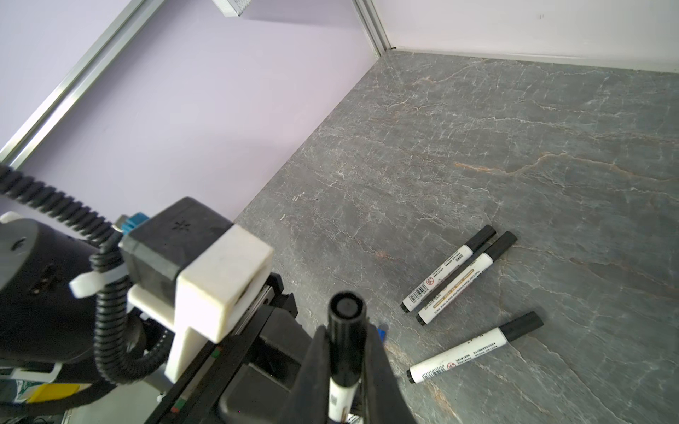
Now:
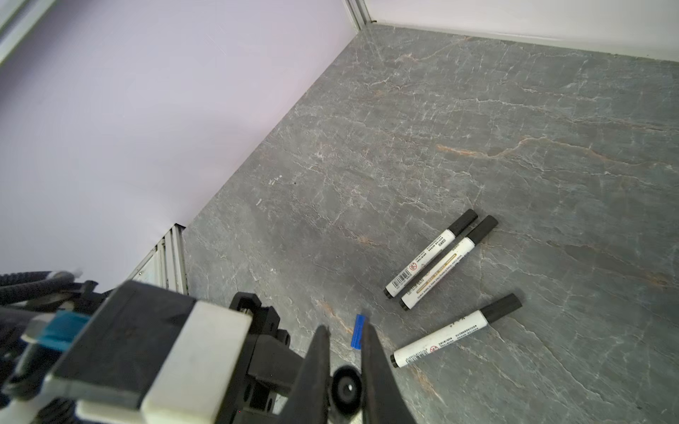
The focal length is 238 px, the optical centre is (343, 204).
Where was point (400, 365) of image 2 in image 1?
[416, 381]
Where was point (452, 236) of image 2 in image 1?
[470, 252]
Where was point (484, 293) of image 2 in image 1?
[503, 311]
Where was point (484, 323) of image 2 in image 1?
[503, 341]
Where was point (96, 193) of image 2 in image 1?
[142, 207]
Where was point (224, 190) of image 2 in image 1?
[251, 206]
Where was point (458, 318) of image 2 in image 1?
[476, 335]
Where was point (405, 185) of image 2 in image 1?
[422, 201]
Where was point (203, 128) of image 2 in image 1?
[235, 149]
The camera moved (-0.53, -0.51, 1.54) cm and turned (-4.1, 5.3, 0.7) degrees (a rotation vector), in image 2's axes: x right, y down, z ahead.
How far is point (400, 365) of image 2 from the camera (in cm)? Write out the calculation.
In image 1: (416, 381)
Lens distortion: small, but non-square pixels can throw off triangulation
Depth: about 24.5 cm
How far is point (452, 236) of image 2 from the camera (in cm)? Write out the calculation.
In image 1: (470, 252)
Lens distortion: small
Without the rotation = (470, 252) rotated by (4.1, -5.3, -0.7) degrees = (442, 231)
Disparity in x = 442 - 452 = -10 px
Pixels from centre = 442 - 343 = 99 px
Depth = (focal length * move right - pixels from centre * move ahead) / disparity = (238 * (-0.53) - 99 * 1.54) / (-10) = (-126.14 - 152.46) / (-10) = -278.6 / (-10) = 27.9 cm
